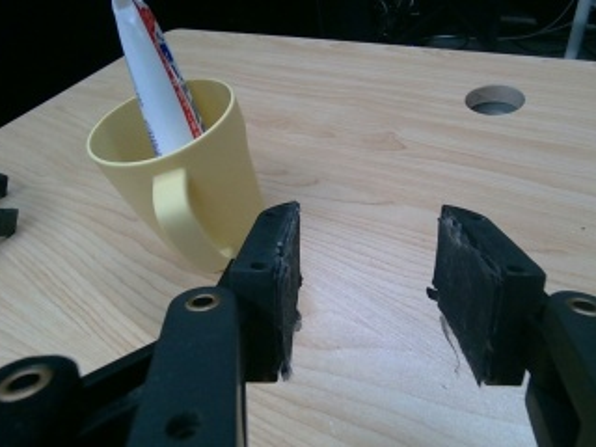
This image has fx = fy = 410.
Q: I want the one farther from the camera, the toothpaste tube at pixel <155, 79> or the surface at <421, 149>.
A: surface at <421, 149>
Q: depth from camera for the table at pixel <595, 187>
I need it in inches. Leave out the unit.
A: 9.8
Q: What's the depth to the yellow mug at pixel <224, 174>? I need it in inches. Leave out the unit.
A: 9.0
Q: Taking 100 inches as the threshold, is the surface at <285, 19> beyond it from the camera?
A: No
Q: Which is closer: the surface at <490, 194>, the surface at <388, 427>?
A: surface at <388, 427>
